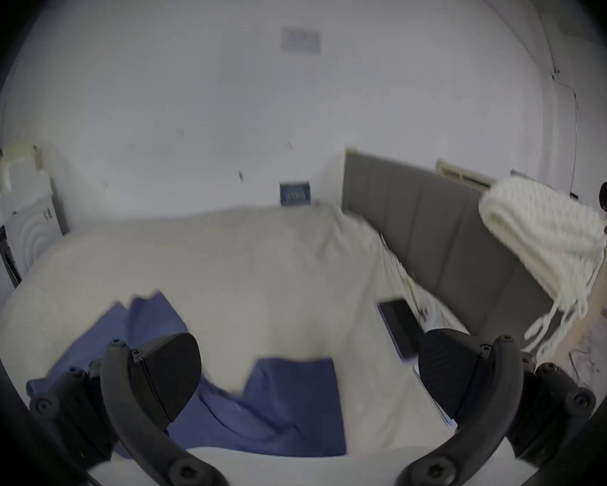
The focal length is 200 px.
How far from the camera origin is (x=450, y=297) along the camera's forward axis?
1.257 ft

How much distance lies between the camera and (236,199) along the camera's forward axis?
3.645 feet

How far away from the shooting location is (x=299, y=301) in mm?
489

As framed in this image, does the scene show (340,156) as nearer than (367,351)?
No

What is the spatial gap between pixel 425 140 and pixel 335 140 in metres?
0.707

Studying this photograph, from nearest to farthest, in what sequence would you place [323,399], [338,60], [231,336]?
1. [323,399]
2. [231,336]
3. [338,60]

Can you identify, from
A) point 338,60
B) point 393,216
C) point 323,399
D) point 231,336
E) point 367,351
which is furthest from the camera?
point 338,60

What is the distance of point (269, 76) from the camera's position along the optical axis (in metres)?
0.812

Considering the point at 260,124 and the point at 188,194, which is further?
the point at 188,194

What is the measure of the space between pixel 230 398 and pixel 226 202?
3.380ft

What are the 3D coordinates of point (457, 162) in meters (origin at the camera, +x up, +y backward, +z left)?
(0.665, -1.251, -1.286)

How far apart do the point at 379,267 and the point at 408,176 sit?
0.974ft

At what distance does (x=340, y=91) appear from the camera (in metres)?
0.911

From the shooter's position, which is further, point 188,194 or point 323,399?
point 188,194

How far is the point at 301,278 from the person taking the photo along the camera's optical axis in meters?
0.562

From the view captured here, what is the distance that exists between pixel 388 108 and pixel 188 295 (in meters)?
1.398

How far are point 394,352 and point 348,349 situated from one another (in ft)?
0.326

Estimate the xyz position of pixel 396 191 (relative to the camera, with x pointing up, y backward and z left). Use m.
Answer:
(0.168, -0.603, -0.309)

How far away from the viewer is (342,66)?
83.0cm

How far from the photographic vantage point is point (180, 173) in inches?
37.98

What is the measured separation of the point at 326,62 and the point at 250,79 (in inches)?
17.22

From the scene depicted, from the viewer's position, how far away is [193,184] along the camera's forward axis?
101.5cm

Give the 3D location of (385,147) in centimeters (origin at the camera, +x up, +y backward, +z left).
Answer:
(61.1, -111.7, -52.8)
